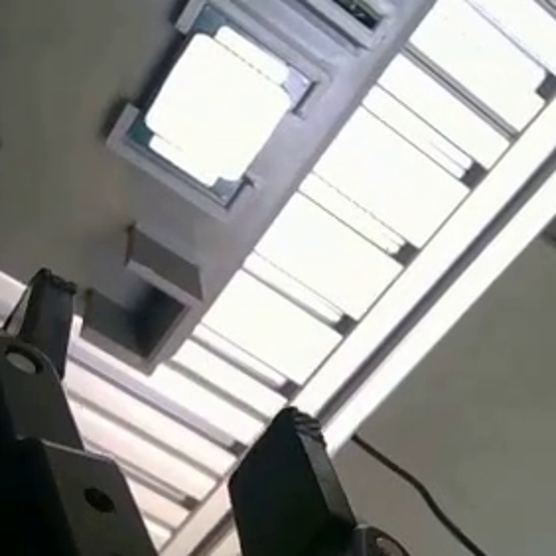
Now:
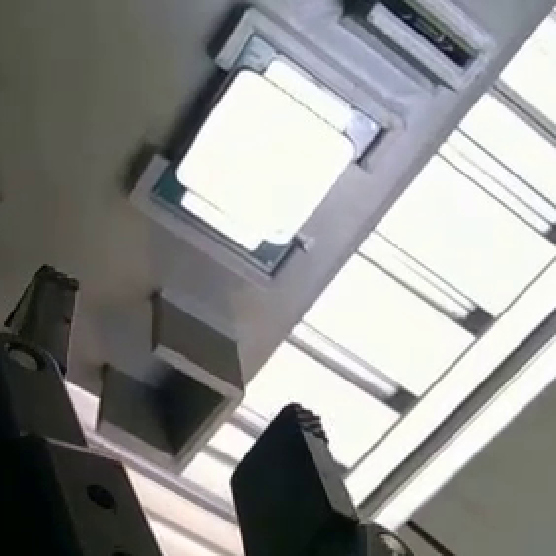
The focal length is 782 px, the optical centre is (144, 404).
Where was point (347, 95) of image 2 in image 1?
[283, 54]
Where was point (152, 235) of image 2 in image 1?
[127, 174]
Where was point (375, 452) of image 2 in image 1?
[323, 370]
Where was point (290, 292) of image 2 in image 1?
[243, 224]
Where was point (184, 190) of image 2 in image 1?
[152, 134]
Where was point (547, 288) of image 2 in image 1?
[461, 224]
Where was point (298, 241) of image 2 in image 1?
[248, 179]
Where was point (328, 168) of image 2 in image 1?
[269, 116]
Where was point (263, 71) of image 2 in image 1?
[214, 35]
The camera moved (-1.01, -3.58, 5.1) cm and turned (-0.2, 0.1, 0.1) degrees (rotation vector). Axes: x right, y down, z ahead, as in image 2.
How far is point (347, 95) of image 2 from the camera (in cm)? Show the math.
Same point in image 1: (283, 54)
Lens distortion: small
With the camera's turn undone = (283, 54) rotated by (0.2, -0.1, -0.1) degrees = (281, 51)
Shift in x = 281 - 347 = -66 px
Pixels from centre = 281 - 144 = 137 px
Depth = (focal length · move right - pixels from centre · move ahead) / shift = (782 · (-1.01) - 137 · 5.1) / (-66) = (-789.82 - 698.7) / (-66) = -1488.52 / (-66) = 22.6 cm
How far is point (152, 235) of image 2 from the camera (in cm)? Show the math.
Same point in image 1: (127, 174)
Lens distortion: small
With the camera's turn undone = (127, 174) rotated by (0.2, -0.1, -0.1) degrees = (125, 171)
Shift in y = 171 - 235 = -64 px
Pixels from centre = 171 - 404 = -233 px
Depth = (focal length · move down - pixels from centre · move ahead) / shift = (782 · (-3.58) - (-233) · 5.1) / (-64) = (-2799.56 - (-1188.3)) / (-64) = -1611.26 / (-64) = 25.2 cm
